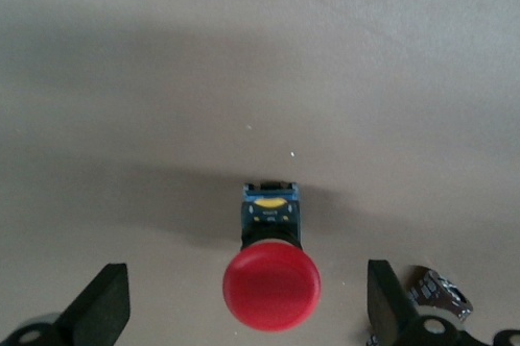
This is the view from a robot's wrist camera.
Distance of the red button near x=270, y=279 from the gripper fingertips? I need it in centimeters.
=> 1.5 cm
